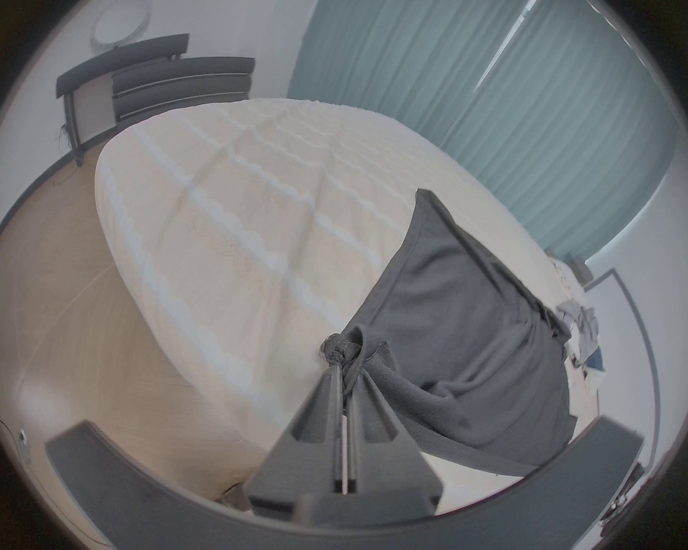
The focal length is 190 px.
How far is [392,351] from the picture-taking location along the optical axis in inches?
5.29

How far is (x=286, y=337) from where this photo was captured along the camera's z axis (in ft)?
0.388

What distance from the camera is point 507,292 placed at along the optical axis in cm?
26.1

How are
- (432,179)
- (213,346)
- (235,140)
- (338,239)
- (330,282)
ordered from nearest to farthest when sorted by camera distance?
1. (213,346)
2. (330,282)
3. (338,239)
4. (235,140)
5. (432,179)

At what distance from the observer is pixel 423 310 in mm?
169

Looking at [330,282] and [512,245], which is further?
[512,245]

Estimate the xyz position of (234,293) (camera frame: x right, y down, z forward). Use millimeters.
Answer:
(-75, 13, 119)

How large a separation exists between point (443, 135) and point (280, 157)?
61.16 inches

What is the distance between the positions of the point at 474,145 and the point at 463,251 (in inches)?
57.34

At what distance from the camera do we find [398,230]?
0.754 feet

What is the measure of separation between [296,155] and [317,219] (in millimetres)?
139

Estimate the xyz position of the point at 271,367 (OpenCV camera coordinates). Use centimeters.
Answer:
(-4.5, 5.8, 10.6)

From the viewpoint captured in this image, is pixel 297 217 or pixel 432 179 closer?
pixel 297 217

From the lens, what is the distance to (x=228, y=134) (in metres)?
0.214

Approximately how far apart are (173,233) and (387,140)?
621mm

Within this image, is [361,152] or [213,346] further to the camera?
[361,152]

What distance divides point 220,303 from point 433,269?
0.215 meters

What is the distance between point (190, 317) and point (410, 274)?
19.9 centimetres

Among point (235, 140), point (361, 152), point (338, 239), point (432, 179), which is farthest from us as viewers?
point (432, 179)

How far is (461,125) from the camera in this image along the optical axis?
3.284 feet

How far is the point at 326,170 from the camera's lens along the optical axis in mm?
240

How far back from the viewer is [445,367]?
14.9cm

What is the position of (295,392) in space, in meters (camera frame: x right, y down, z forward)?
(-0.030, 0.075, 0.105)
